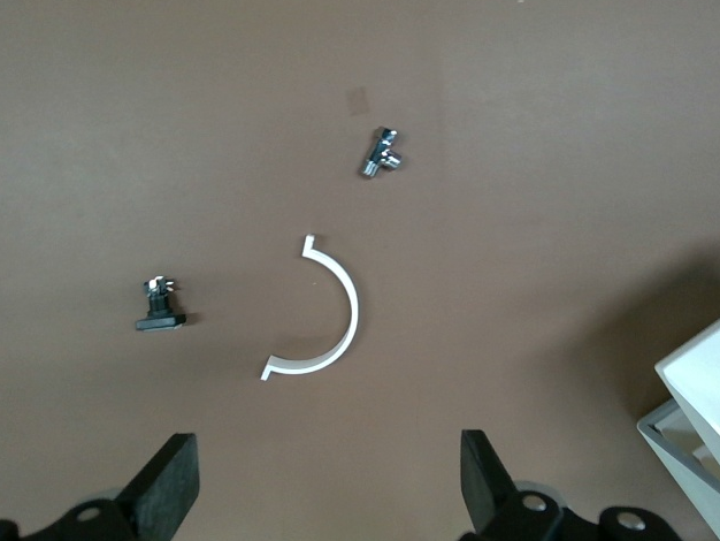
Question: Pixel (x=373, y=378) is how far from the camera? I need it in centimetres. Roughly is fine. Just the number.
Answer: 58

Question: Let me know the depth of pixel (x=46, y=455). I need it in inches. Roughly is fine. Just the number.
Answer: 23

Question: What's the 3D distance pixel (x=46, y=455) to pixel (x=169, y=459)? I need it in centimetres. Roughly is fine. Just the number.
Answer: 62

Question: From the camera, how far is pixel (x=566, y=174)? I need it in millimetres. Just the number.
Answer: 539

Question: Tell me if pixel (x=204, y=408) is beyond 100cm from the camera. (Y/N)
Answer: N

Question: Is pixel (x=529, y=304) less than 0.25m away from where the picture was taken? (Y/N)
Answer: N

